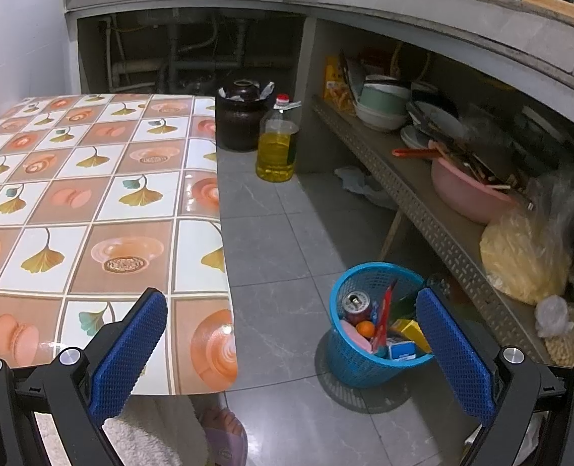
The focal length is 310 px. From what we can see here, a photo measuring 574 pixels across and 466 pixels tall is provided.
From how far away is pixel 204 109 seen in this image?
543mm

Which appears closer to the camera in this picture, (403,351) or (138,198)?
(138,198)

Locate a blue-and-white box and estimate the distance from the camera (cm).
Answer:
(401, 351), 49.6 cm

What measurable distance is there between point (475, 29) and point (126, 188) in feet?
1.64

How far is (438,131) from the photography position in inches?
22.78

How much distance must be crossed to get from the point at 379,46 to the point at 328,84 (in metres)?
0.27

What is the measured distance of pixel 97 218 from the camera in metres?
0.29

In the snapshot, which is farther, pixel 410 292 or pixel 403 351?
pixel 410 292

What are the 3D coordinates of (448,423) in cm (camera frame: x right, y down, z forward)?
(38.4, 47.3, 57.4)

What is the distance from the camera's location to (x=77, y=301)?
20.9 centimetres

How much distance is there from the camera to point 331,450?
537mm

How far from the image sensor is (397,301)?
623 mm

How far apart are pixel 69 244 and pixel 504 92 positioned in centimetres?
105.0

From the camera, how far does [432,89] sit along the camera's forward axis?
98.9 centimetres

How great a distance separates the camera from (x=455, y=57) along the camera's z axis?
37.8cm

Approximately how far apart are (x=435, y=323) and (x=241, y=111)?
1.29m

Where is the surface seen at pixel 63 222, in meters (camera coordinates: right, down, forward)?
(-0.245, -0.006, 0.276)

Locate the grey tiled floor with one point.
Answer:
(285, 228)
